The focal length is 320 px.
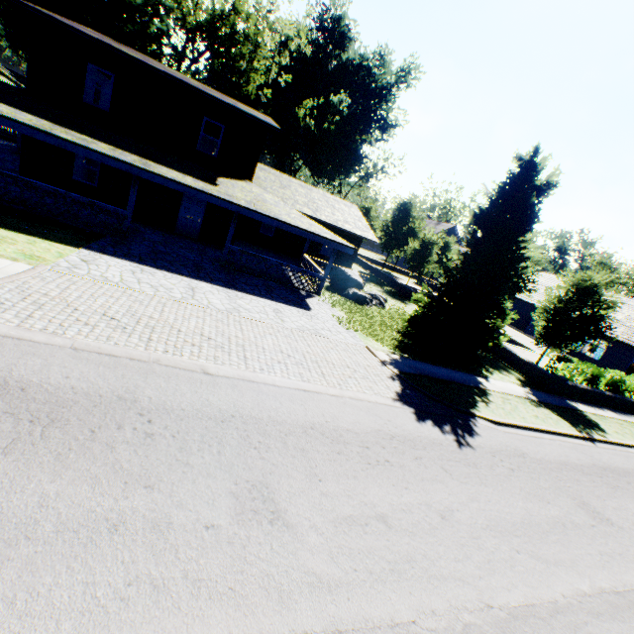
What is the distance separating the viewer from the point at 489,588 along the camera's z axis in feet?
14.6

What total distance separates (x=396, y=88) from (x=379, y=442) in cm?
6953

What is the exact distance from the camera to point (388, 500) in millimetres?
5242

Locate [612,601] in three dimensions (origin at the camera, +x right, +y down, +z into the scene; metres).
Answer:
(4.71, 4.54, 5.05)

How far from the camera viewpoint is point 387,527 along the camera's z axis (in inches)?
187

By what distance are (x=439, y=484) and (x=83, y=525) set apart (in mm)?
5641

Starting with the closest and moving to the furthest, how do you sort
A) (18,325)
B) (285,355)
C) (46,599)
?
(46,599) → (18,325) → (285,355)

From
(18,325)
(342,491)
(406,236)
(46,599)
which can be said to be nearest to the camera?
(46,599)

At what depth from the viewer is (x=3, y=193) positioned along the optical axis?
12.6 metres

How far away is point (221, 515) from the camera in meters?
3.98

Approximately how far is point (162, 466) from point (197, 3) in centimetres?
4310

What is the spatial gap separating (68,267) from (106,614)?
873cm

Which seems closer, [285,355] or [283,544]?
[283,544]

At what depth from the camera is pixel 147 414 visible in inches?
197

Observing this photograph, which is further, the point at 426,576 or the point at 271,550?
the point at 426,576

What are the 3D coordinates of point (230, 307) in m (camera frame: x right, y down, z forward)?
(-2.87, -0.31, 10.49)

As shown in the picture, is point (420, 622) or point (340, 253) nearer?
point (420, 622)

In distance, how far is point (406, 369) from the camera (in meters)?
11.0

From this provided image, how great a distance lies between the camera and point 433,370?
39.3 ft

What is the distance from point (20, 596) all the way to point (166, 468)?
5.60 ft

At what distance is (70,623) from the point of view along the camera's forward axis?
2.66 metres

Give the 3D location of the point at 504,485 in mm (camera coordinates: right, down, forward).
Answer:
(4083, 3673, 6895)

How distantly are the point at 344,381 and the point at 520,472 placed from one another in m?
4.74
